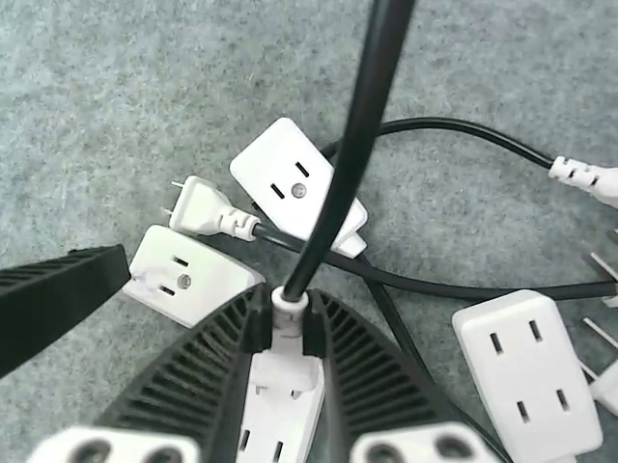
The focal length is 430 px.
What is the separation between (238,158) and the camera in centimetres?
16.0

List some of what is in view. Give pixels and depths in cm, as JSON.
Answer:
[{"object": "white plug", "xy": [287, 301], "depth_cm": 12.1}, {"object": "larger multi-outlet block", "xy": [531, 372], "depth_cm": 13.3}, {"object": "white socket strip", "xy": [279, 405], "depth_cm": 14.9}]

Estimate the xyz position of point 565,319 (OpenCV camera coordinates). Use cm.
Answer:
(8.7, 3.1, 15.4)

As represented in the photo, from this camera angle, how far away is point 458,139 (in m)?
0.174

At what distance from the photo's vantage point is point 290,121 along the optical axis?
0.519ft

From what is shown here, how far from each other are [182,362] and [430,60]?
0.506 ft

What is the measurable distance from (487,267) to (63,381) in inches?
7.13

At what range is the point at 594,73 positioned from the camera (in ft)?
0.555

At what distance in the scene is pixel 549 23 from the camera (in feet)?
0.579

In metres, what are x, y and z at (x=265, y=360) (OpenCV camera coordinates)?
(-0.017, 0.041, 0.140)

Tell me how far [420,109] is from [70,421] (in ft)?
0.642

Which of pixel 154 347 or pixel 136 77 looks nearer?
pixel 154 347

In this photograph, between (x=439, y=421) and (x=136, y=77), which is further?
(x=136, y=77)

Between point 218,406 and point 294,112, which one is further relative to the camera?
point 294,112

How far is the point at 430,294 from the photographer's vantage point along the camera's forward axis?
16.2cm

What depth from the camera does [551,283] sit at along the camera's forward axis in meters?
0.157

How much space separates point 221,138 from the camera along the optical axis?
0.196 meters

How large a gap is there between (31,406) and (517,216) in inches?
8.49
